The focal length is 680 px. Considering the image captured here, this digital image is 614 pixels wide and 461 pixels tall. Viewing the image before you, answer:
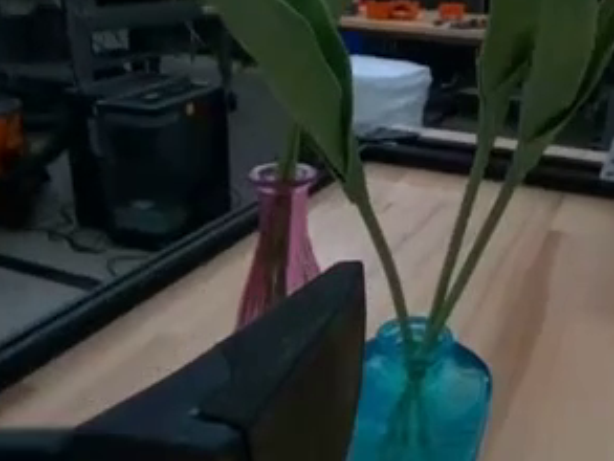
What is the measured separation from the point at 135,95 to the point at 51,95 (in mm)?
691

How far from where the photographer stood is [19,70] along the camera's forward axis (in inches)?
145.23

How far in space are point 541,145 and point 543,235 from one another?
434mm

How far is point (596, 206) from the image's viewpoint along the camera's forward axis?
69.5 cm

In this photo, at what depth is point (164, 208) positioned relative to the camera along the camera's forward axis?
2.655 m

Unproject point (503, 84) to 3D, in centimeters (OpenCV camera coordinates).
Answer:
(6.4, -4.8, 21.3)

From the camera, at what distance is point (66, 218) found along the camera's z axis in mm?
2910

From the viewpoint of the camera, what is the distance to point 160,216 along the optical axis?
2.664 meters

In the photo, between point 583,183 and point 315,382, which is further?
point 583,183

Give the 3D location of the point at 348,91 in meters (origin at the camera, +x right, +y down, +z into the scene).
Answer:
(0.013, -0.043, 0.208)

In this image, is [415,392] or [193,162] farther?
[193,162]

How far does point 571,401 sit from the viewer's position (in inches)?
15.79

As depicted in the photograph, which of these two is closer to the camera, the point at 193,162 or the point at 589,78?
the point at 589,78

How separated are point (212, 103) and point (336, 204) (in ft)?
6.878

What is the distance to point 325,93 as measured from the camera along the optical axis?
0.202 metres

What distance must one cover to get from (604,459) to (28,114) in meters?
3.030

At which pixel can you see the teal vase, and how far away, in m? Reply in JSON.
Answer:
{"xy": [413, 455], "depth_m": 0.288}

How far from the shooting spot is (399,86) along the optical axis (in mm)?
2700
